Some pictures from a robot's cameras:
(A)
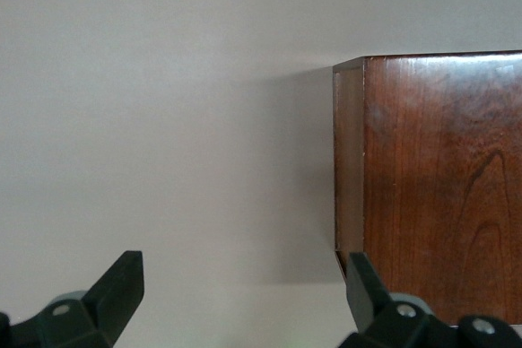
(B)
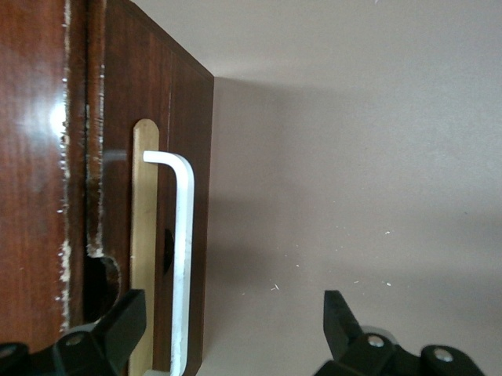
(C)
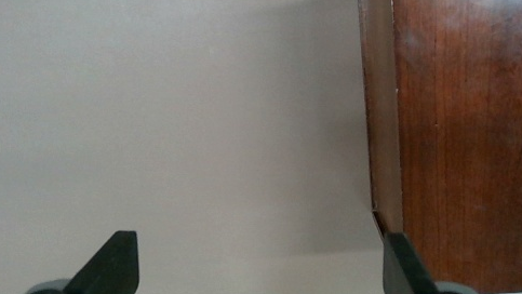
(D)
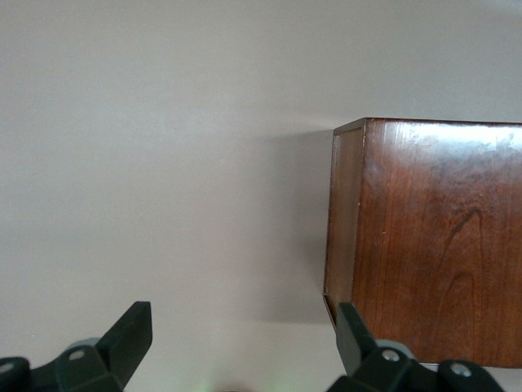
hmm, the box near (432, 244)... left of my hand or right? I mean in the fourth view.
That's right.
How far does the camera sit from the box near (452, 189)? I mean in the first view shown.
Approximately 414 mm.
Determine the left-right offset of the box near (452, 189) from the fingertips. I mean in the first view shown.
It comes to 233 mm to the right.
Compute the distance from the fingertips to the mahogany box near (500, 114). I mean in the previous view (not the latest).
The mahogany box near (500, 114) is 327 mm away.
